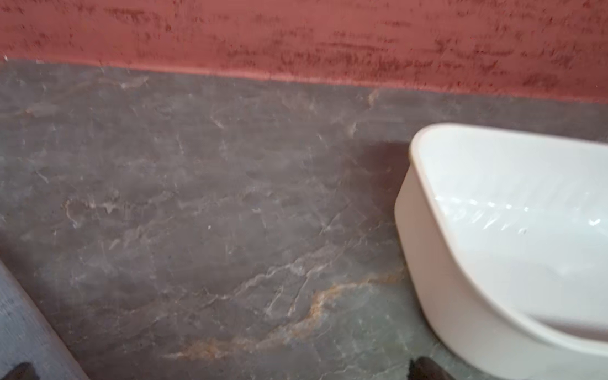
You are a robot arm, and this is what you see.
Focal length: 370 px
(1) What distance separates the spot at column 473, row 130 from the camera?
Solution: 31.5 centimeters
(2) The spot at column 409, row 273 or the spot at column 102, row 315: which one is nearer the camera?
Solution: the spot at column 102, row 315
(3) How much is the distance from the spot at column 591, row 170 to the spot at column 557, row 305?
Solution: 11.4 centimeters
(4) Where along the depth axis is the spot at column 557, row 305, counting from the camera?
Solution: 30.3 centimeters
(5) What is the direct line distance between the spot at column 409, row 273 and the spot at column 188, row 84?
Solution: 27.8 centimeters
